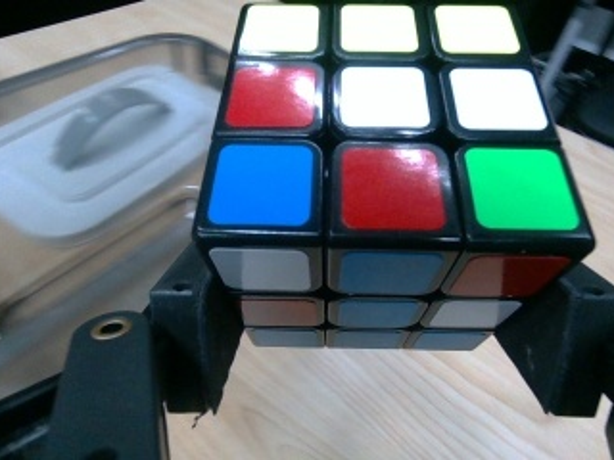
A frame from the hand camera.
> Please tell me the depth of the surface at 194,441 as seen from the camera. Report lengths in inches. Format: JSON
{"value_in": 9.5}
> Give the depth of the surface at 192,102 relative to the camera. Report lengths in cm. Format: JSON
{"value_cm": 46.8}
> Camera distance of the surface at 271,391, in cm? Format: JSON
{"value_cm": 26.1}
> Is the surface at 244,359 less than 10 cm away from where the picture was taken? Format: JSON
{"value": false}
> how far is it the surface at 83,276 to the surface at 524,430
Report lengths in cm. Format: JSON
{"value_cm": 31.7}
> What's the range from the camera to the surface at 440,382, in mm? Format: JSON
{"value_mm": 270}
